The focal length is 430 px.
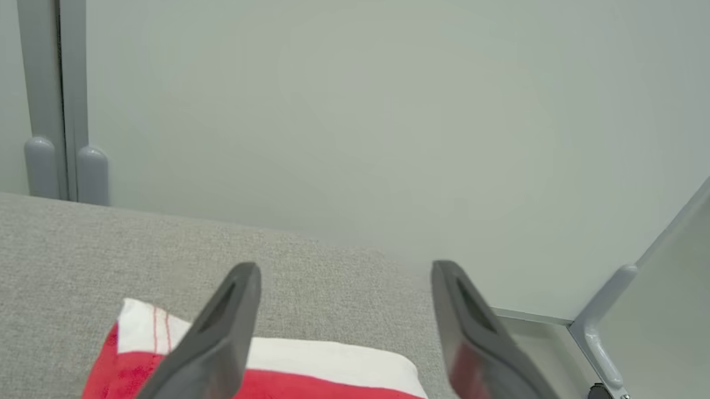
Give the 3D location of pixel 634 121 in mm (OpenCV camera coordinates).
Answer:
(449, -124, 733)

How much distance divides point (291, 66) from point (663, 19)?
52.8 cm

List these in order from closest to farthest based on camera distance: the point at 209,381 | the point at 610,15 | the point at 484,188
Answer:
the point at 209,381 < the point at 610,15 < the point at 484,188

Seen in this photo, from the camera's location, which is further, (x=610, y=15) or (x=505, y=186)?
(x=505, y=186)

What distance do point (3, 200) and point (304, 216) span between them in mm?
454

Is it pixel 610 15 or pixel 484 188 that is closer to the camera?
pixel 610 15

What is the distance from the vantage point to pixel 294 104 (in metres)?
0.614

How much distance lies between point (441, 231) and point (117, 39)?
568 millimetres

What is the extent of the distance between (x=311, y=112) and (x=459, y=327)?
0.562m

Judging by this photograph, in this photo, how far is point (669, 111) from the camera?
2.412ft

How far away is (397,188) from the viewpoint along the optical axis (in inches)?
28.10

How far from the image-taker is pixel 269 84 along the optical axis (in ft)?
1.947

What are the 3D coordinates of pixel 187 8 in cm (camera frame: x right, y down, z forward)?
(-20.0, -22.8, 52.8)

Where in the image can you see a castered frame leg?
(608,398)

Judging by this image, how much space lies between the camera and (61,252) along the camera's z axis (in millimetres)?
259

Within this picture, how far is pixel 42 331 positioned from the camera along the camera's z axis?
0.206 m

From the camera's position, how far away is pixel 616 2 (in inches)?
24.69

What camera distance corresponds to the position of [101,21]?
1.690ft
